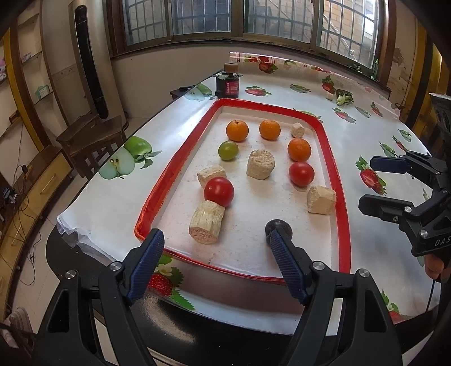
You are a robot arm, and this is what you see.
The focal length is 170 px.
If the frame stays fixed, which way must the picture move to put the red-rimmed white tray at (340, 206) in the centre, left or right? left
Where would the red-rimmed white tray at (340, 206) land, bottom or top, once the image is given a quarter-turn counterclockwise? top
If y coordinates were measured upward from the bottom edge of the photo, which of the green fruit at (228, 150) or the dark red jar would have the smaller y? the green fruit
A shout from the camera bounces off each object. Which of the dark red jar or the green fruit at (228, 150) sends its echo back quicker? the green fruit
